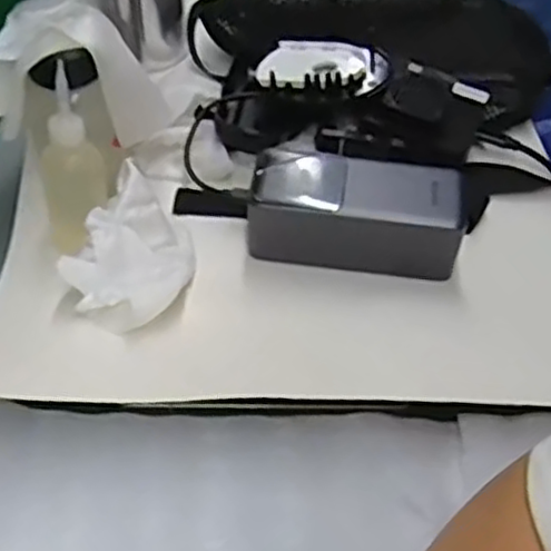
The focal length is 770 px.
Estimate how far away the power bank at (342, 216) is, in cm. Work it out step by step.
Edges: (247, 204), (464, 230)
Actual span ≈ 13.7 cm
Span in pixels = √((464 - 247)² + (230 - 204)²) = 219 px
Distance = focal length × actual span / span in pixels = 770 × 13.7 / 219 = 48.2 cm
